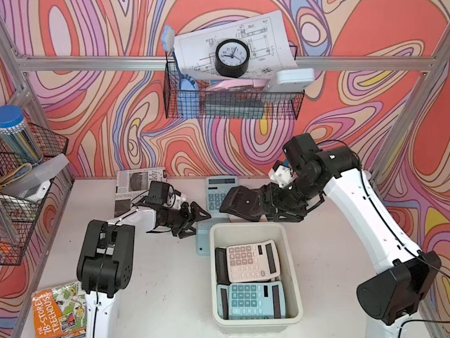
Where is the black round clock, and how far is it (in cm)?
(232, 56), 79.9 cm
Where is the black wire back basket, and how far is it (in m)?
(184, 99), 0.809 m
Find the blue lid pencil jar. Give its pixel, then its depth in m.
(9, 121), 0.703 m
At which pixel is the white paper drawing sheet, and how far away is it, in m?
(257, 46), 0.846 m
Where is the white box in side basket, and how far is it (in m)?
(34, 186), 0.738 m
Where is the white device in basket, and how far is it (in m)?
(289, 79), 0.711 m
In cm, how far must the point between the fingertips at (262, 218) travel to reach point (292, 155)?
19.5
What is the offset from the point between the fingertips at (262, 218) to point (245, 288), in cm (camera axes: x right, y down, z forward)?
-3.8, 19.4, 5.9
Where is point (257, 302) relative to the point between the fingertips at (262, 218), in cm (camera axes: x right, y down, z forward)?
-0.9, 22.4, 2.9
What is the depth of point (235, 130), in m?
1.107
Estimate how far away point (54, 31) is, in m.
0.858
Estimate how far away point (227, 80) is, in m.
0.787
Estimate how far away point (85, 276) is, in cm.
61.2
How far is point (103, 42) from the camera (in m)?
0.886
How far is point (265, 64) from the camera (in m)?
0.837
